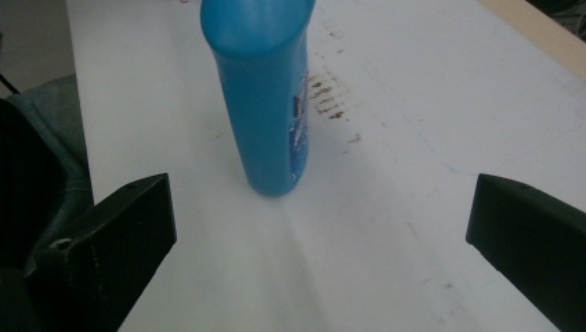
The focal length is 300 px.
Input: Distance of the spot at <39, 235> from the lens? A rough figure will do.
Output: 13 inches
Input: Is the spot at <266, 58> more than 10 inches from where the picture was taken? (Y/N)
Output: N
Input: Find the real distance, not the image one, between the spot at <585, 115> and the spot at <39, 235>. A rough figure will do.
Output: 23 inches
